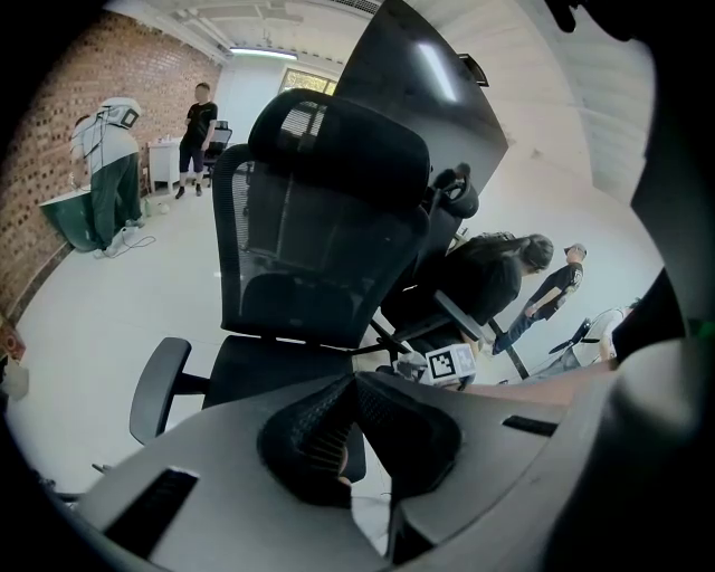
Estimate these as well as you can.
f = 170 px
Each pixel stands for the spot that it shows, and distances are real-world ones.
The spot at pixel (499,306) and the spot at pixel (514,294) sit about 2.9 in from each other.
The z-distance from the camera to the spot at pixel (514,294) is 19.6 in.
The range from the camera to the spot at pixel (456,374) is 11.2 in.
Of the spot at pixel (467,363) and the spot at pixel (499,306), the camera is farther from the spot at pixel (499,306).
